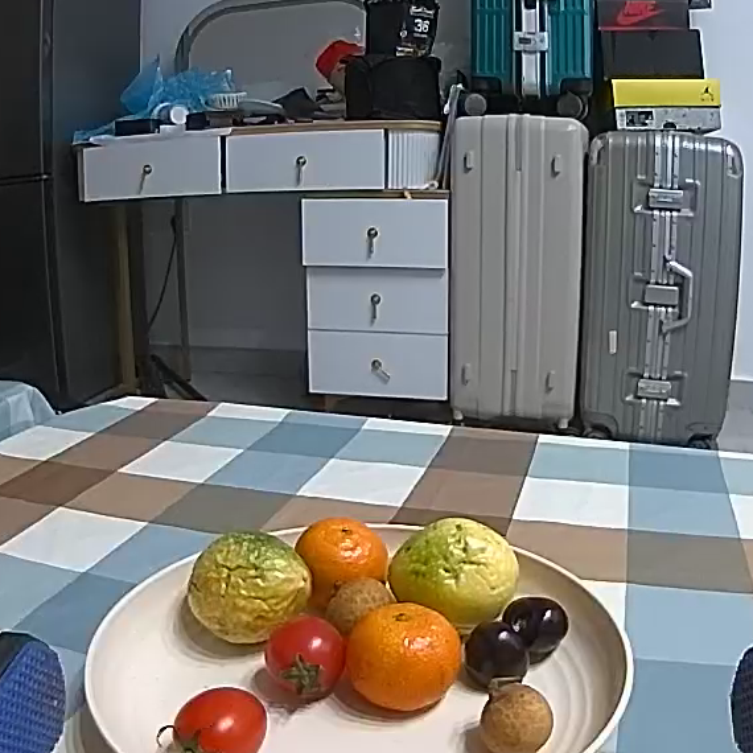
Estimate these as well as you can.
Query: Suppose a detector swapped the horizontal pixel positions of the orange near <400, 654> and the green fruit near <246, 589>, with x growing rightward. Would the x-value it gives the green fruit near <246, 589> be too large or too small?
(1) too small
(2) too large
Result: 2
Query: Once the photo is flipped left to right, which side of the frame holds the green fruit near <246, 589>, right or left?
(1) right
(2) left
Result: 1
